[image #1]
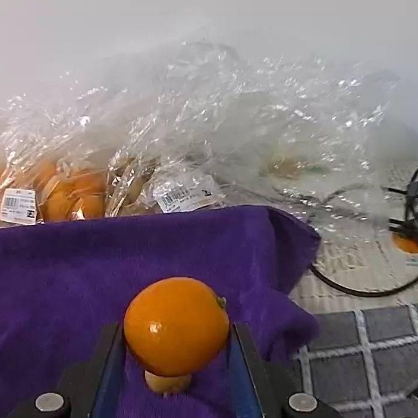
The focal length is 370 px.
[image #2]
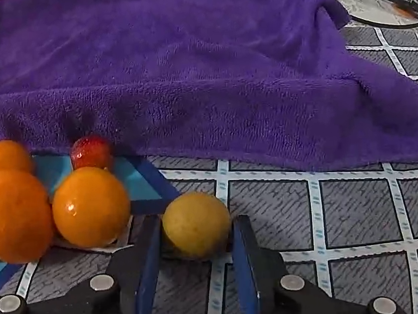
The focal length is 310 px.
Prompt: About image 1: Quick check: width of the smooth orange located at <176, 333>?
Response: 31 millimetres

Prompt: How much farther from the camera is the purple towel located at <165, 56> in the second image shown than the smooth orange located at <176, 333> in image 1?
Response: 98 millimetres

